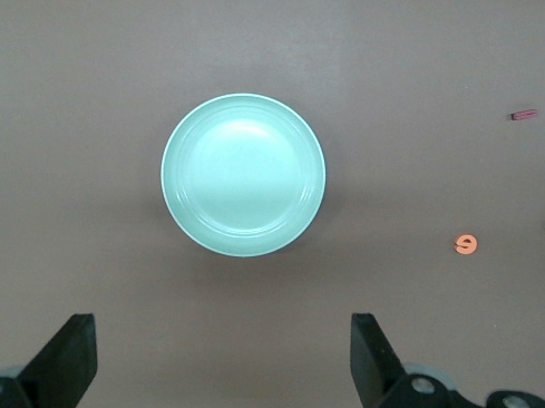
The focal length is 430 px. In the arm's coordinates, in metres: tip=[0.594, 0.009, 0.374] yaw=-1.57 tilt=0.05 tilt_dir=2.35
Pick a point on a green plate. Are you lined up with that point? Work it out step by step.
Green plate: at (242, 161)
Going straight down, the gripper lands at: (255, 172)
Error right in the picture ≈ -0.016 m
Error up in the picture ≈ 0.014 m
Picture right, in the arm's axes = (cos(yaw), sin(yaw)) = (cos(-1.57), sin(-1.57)) = (0.001, -1.000)
Picture up, in the arm's axes = (-sin(yaw), cos(yaw)) = (1.000, 0.001)
Move = error right · picture right + error up · picture up = -0.016 · (0.001, -1.000) + 0.014 · (1.000, 0.001) = (0.014, 0.016) m
Target = tip + move = (0.594, 0.009) + (0.014, 0.016) = (0.608, 0.025) m
Length of the move = √(0.014² + 0.016²) = 0.021 m
Lined up (within 0.02 m)? 0.021 ≥ 0.02, so no
